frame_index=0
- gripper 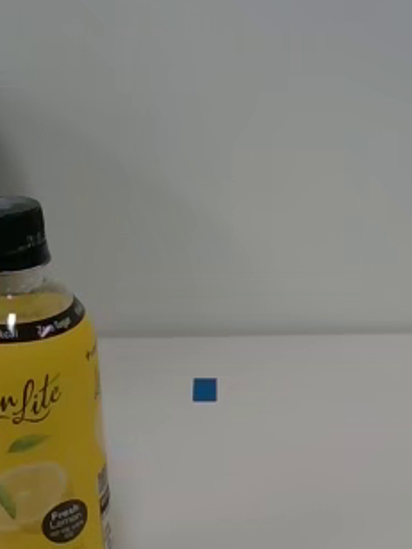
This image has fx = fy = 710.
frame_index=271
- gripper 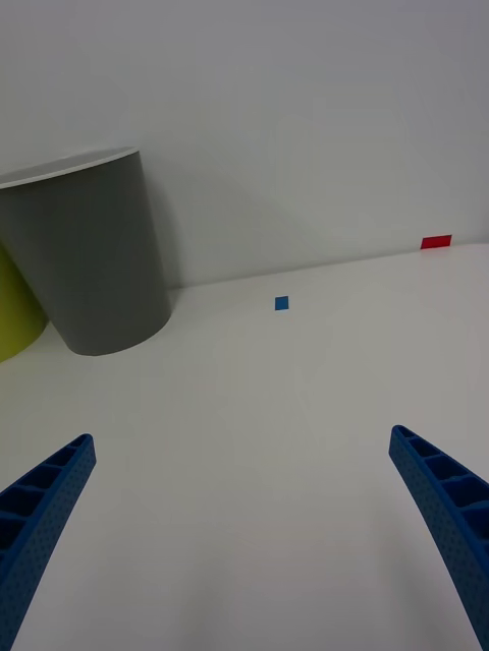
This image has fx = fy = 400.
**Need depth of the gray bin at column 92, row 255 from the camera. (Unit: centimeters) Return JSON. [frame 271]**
{"result_cm": 45.1}

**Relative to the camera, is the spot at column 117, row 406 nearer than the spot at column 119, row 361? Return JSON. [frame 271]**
{"result": true}

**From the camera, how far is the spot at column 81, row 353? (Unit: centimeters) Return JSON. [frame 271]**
{"result_cm": 53.6}

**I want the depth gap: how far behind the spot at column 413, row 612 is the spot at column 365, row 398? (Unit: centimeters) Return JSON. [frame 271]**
{"result_cm": 15.1}

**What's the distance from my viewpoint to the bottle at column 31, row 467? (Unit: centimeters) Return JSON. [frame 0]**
{"result_cm": 26.8}

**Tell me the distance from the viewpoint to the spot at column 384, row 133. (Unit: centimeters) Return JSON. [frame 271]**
{"result_cm": 53.7}

